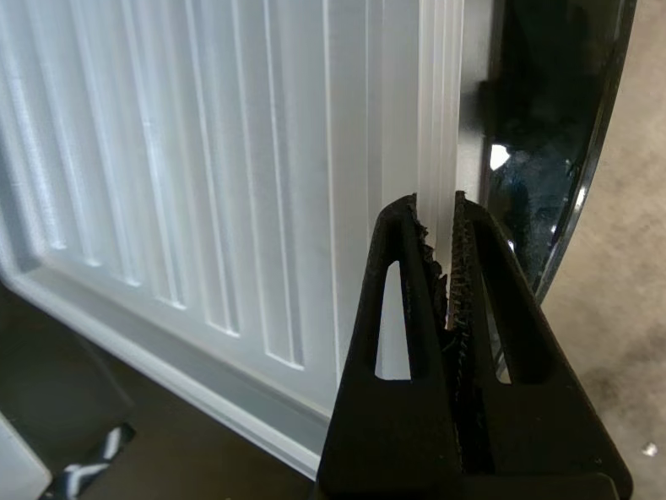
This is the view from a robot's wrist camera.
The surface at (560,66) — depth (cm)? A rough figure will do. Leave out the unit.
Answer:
20
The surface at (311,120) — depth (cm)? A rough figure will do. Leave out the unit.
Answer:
17
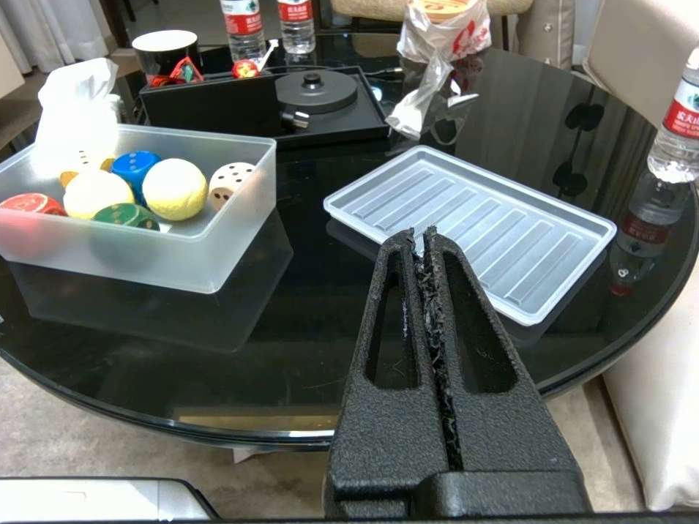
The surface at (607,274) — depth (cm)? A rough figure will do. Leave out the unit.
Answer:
49
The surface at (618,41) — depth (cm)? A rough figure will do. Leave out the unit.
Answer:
124
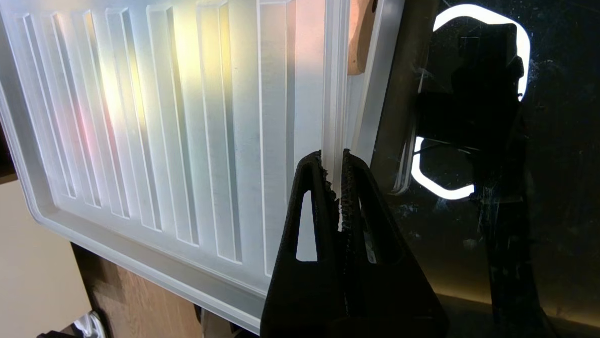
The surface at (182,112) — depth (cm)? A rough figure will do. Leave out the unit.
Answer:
19
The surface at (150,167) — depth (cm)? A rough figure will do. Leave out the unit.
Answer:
22
